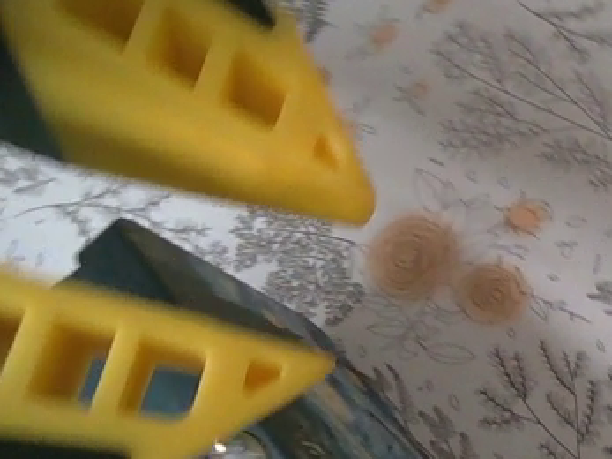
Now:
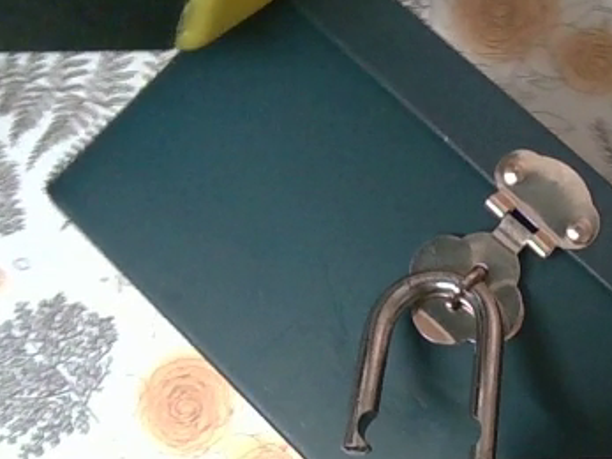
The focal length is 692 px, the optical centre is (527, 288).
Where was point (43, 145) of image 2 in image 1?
hidden
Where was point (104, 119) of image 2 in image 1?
hidden
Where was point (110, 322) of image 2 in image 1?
out of view
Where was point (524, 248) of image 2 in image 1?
moved
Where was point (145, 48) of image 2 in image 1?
moved
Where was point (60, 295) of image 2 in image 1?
out of view
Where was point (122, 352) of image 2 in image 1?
out of view
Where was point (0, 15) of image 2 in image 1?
moved
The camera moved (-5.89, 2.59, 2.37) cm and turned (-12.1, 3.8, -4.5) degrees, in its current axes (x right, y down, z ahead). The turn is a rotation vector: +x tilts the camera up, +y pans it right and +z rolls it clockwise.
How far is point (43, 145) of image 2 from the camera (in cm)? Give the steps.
In image 1: hidden, so can't triangulate
Estimated depth ≈ 27.8 cm
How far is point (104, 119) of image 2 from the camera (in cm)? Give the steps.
In image 1: hidden, so can't triangulate
Estimated depth ≈ 27.7 cm
